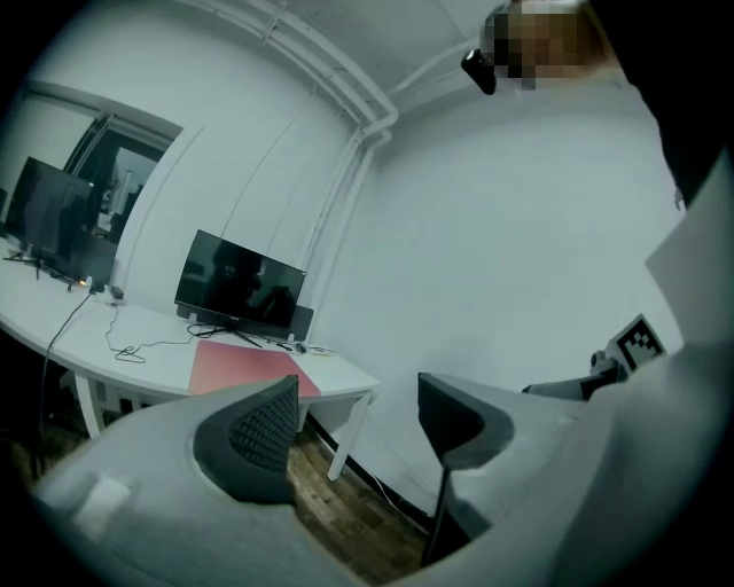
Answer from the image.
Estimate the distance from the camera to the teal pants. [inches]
I don't see any teal pants in this image.

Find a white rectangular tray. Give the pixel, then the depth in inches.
I can't answer that: there isn't a white rectangular tray in the photo.

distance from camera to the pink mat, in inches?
roughly 21.7 in

